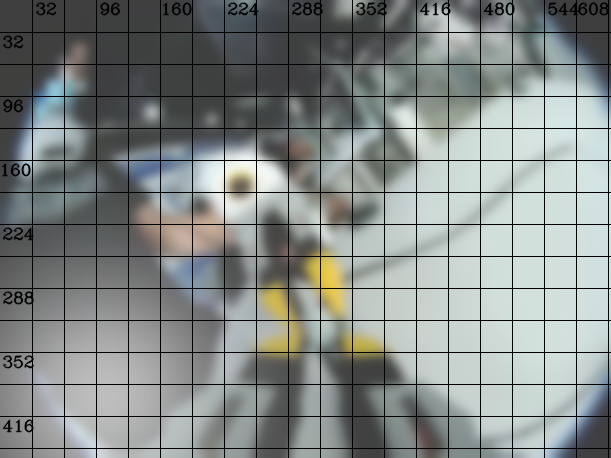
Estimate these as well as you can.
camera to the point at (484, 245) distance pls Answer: about 8.4 in
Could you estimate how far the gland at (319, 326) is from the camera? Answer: about 4.5 in
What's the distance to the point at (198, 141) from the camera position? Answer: about 96.5 in
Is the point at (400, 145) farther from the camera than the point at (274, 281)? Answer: yes
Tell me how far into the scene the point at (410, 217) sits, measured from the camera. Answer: about 15.6 in
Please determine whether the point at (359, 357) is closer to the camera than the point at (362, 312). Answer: yes
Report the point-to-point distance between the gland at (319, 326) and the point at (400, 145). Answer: about 28.6 in
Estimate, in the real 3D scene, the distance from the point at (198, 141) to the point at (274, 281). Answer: about 127.5 in
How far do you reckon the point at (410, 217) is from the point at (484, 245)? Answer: about 7.7 in
